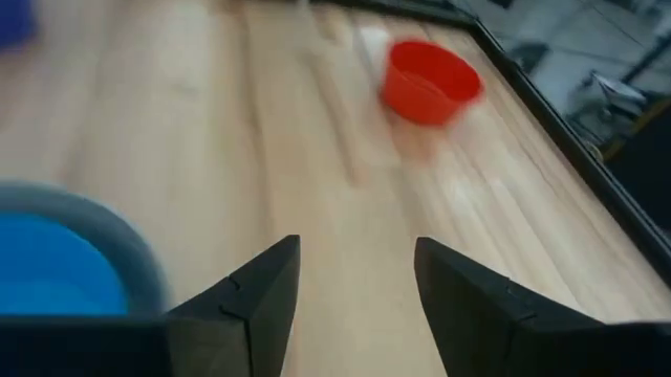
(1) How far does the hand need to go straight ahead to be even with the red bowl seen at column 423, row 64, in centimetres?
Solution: Around 35.0 cm.
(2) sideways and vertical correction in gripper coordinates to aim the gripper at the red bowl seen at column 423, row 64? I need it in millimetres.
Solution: Right 100 mm; up 55 mm.
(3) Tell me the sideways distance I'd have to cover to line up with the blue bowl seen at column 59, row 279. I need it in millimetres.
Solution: Left 144 mm.
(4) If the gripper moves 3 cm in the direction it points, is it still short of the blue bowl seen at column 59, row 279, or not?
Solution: Yes.
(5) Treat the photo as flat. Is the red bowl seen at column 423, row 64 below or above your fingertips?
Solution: Above.
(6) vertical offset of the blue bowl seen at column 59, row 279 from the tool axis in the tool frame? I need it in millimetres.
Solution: Down 42 mm.
